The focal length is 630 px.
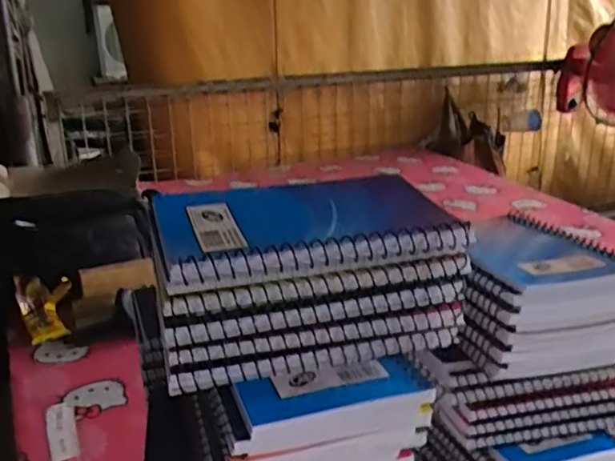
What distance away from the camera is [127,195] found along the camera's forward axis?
3.149 feet

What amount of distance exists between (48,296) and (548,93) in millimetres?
1855

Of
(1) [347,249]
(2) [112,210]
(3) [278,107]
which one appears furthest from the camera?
(3) [278,107]

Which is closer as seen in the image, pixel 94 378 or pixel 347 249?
pixel 347 249

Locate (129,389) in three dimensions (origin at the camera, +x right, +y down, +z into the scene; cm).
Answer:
(-23.1, 20.6, 82.3)

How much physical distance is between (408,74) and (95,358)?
144.3 cm

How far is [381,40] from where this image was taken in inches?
79.04

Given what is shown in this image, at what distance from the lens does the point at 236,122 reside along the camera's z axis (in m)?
1.778

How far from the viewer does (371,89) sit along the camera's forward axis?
1.919 meters

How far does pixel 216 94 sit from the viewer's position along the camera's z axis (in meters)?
1.714

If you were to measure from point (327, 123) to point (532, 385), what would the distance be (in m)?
1.584

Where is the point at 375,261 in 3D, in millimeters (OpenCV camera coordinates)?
(28, 13, 262)

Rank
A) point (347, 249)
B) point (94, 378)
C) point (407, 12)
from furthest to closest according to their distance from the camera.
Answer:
point (407, 12)
point (94, 378)
point (347, 249)

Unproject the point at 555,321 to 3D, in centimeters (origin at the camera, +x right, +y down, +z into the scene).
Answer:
(13.8, 5.1, 35.3)

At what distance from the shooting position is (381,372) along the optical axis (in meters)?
0.278

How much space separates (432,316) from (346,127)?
1.714m

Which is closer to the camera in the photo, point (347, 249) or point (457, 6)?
point (347, 249)

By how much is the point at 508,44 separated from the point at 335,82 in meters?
0.741

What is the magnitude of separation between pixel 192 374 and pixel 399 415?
8.8 cm

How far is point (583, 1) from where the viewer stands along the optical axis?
2.291 meters

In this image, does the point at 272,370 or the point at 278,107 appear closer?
the point at 272,370

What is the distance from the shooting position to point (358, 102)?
1.908 metres

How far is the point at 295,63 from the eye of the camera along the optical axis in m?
1.873
